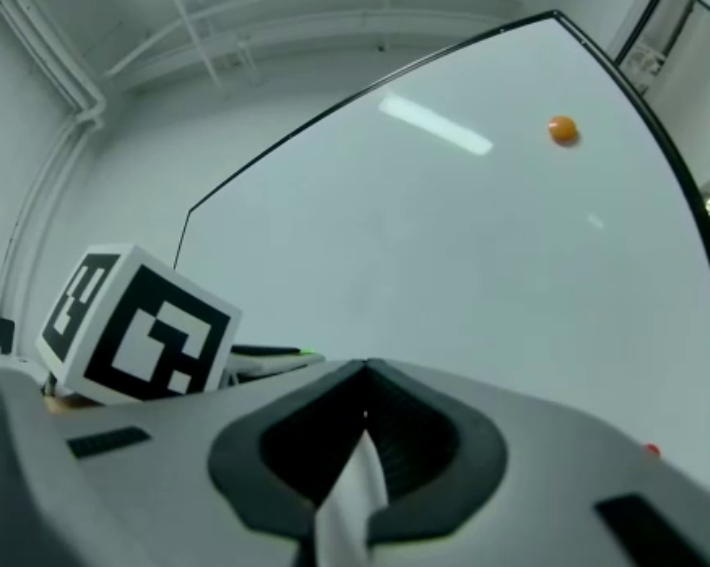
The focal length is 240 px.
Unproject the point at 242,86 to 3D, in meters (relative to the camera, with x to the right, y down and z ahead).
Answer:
(-0.938, -1.520, 1.482)

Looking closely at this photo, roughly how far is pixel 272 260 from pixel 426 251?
0.888ft

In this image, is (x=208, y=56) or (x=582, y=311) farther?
(x=208, y=56)

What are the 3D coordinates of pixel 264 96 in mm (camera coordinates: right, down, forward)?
(-703, -1342, 1430)

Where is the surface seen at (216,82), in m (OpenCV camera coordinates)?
(-1.080, -1.446, 1.323)

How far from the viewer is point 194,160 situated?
1.34 m

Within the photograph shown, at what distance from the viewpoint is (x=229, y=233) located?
1.793 feet

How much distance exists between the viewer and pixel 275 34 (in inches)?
46.94

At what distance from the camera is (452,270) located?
230 mm

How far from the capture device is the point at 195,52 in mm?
1251

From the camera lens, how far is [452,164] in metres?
0.24

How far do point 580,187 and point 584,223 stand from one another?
0.117 feet

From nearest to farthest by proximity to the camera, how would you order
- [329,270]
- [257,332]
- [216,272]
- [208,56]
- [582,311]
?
[582,311] → [329,270] → [257,332] → [216,272] → [208,56]

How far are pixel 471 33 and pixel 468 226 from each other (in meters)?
2.19

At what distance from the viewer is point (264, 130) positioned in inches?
52.91

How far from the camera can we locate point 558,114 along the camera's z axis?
0.17m

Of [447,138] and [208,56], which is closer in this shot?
[447,138]

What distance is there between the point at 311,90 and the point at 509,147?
1797 mm

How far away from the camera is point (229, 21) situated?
3.908 ft

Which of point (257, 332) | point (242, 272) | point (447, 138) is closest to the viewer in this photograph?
point (447, 138)

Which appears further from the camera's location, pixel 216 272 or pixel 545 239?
pixel 216 272

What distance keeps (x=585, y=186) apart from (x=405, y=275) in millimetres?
200

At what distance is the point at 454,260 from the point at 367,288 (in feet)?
0.34
